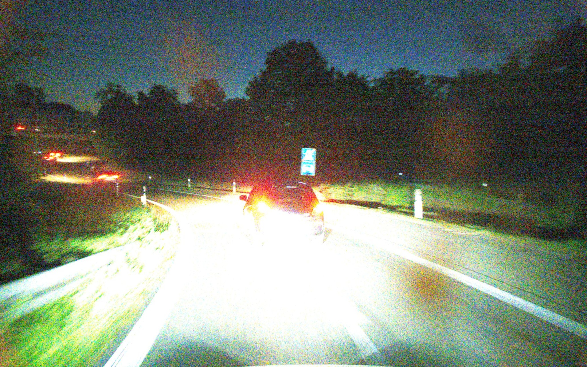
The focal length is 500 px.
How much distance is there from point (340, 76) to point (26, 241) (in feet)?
82.3

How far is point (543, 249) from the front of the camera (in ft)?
35.1

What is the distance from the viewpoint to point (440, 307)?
19.5 feet

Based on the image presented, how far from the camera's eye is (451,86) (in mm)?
71633

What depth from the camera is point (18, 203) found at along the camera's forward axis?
56.5 feet

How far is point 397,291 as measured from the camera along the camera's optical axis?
6.86 metres

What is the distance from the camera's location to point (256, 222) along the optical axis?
33.1ft

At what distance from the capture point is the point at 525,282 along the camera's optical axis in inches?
290

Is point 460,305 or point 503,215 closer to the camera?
point 460,305

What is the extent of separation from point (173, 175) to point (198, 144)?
838 cm

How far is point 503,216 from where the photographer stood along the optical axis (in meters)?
31.2

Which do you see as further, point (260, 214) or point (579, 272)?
point (260, 214)

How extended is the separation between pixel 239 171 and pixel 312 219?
5698 centimetres

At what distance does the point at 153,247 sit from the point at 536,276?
656 centimetres

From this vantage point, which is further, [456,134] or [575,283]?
[456,134]

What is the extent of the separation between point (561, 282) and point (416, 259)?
8.80 ft

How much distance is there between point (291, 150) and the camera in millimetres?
43133

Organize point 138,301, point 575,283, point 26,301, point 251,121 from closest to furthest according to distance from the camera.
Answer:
1. point 26,301
2. point 138,301
3. point 575,283
4. point 251,121

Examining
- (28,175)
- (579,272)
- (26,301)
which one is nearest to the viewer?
(26,301)

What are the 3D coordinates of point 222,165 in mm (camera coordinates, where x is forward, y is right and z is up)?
(76059, -10913, 2602)

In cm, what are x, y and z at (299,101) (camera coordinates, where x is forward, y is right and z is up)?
(4393, 50, 693)

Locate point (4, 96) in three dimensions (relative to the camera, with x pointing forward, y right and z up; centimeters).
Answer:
(2028, -1176, 339)

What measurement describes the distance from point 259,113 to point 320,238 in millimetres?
35282
